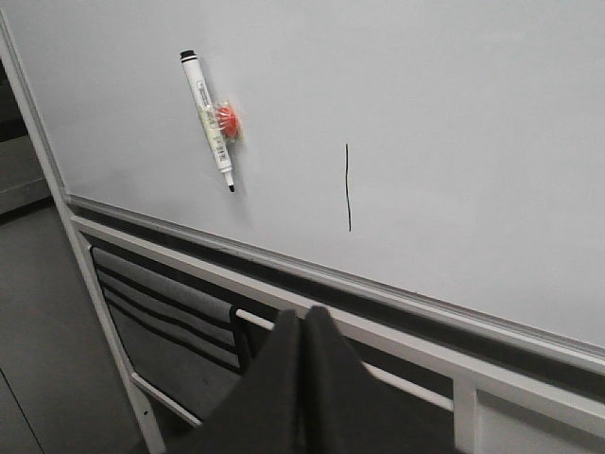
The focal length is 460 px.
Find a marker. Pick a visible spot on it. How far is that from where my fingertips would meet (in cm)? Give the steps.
Where the fingertips would meet: at (309, 342), depth ≈ 11.7 cm
Marker: at (206, 113), depth ≈ 43.1 cm
Ahead = object depth − fingertip depth = 43.1 − 11.7 = 31.4 cm
Right of the fingertips ≈ -9.3 cm
Down from the fingertips ≈ -12.8 cm
Straight-line distance = √(ahead² + right² + down²) = √(31.4² + (-9.3)² + (-12.8)²) = 35.2 cm
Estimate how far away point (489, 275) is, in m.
0.336
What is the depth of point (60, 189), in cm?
80.5
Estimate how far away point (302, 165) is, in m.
0.412
